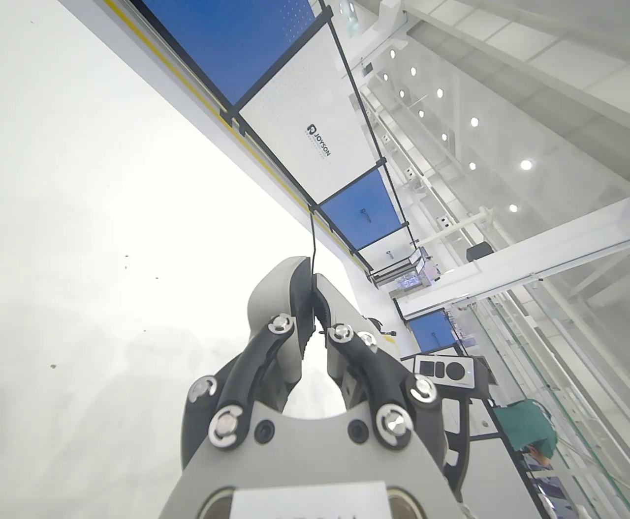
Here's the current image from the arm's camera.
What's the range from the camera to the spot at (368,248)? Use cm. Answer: 377.8 cm
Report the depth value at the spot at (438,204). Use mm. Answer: 5085 mm
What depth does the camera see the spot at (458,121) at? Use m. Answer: 4.319 m
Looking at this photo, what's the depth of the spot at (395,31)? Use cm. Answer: 421.9 cm
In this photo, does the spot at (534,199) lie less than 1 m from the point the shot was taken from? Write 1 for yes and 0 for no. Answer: 0
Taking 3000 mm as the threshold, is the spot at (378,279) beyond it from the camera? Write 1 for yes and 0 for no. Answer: 1
